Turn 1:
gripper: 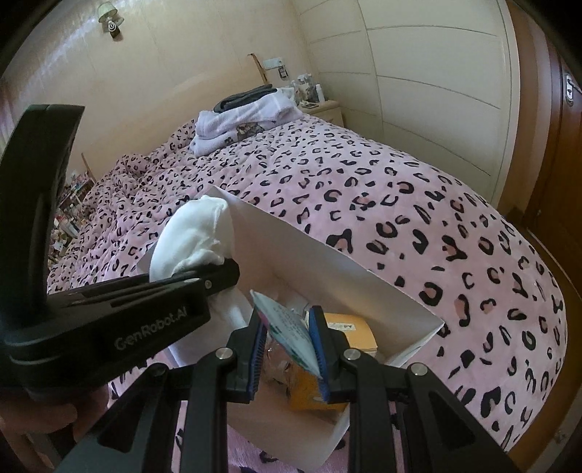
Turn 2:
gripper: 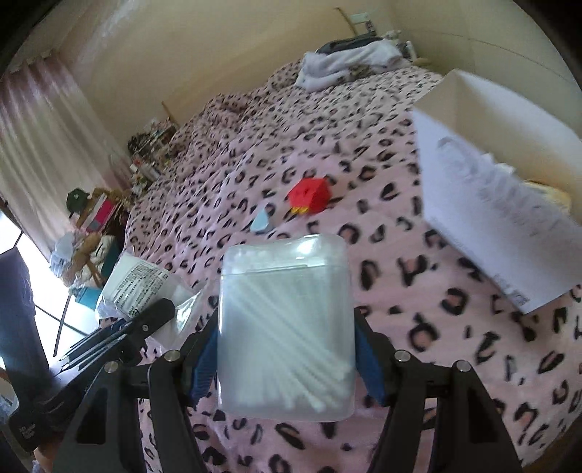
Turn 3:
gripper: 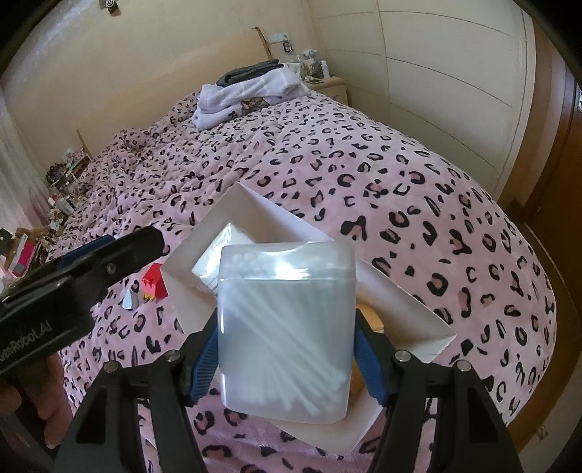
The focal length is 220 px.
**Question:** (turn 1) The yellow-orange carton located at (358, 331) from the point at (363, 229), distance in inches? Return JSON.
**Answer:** {"result_in": 8.6}

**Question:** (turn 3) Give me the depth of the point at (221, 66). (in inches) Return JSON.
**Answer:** {"result_in": 46.1}

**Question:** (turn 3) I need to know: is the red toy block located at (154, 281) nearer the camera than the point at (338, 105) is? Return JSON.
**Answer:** {"result": true}

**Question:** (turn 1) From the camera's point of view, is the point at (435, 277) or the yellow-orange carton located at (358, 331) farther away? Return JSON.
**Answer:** {"result": "point at (435, 277)"}

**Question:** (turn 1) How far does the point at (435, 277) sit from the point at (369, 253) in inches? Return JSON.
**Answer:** {"result_in": 4.1}

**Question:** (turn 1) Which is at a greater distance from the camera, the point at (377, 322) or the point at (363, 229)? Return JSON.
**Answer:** {"result": "point at (363, 229)"}

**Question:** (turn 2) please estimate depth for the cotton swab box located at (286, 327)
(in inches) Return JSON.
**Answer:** {"result_in": 3.5}

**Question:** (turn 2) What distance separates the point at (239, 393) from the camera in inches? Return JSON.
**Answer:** {"result_in": 3.4}

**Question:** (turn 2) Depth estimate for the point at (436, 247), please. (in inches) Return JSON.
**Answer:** {"result_in": 9.1}

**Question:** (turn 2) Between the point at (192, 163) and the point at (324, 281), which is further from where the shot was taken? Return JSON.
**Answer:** {"result": "point at (192, 163)"}

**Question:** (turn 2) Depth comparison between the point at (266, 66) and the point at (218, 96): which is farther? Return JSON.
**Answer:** {"result": "point at (266, 66)"}

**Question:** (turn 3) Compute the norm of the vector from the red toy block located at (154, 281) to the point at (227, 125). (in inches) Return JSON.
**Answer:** {"result_in": 28.6}

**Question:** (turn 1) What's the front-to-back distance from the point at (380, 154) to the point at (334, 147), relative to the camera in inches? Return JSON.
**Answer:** {"result_in": 3.5}

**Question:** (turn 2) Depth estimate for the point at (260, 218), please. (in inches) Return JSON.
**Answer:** {"result_in": 15.4}

